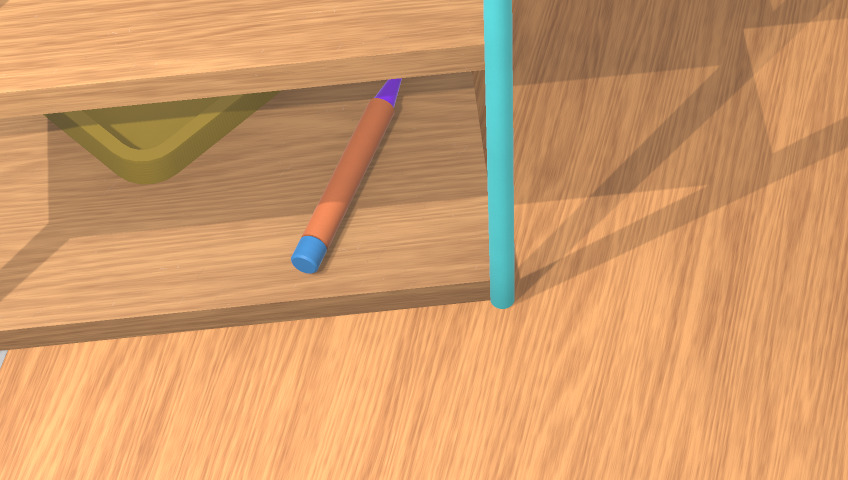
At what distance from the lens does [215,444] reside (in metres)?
1.110

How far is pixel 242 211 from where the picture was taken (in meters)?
1.166

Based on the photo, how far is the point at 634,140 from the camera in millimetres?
1204

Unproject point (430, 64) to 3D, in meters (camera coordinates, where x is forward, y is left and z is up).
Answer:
(1.005, -0.003, 0.073)

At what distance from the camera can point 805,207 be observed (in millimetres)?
1177

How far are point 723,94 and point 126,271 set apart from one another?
315mm

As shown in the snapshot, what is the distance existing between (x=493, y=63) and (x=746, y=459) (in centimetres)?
23.0

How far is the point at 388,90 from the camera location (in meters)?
1.192

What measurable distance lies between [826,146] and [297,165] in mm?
263

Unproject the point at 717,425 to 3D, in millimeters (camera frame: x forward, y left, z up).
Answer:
(1106, -135, -85)

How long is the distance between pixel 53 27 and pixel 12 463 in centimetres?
21.7

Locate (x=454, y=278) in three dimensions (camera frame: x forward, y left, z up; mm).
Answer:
(1139, -14, -18)

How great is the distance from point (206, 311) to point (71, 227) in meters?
0.084

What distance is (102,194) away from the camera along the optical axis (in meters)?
1.175

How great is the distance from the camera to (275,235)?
115.7 centimetres

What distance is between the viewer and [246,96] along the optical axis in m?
1.188

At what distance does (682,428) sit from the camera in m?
1.106

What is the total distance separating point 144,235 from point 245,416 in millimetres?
107
